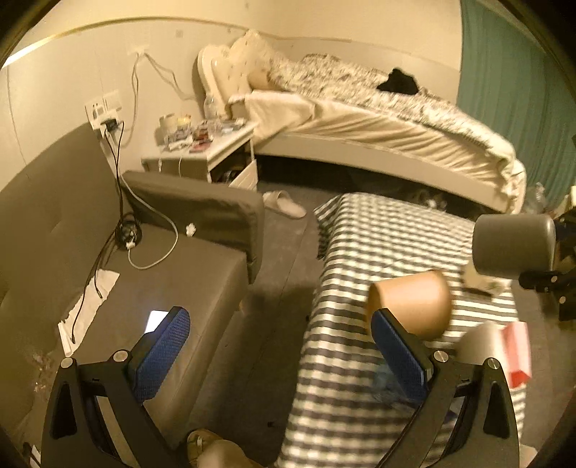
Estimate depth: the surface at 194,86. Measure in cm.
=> Around 96.0 centimeters.
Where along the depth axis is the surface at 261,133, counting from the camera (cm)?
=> Depth: 112.3 centimeters.
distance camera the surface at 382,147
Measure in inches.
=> 39.4 inches or so.
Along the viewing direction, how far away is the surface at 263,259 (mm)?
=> About 1008 millimeters from the camera.
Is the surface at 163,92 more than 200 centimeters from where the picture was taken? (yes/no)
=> No.
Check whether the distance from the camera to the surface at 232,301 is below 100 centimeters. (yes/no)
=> Yes.
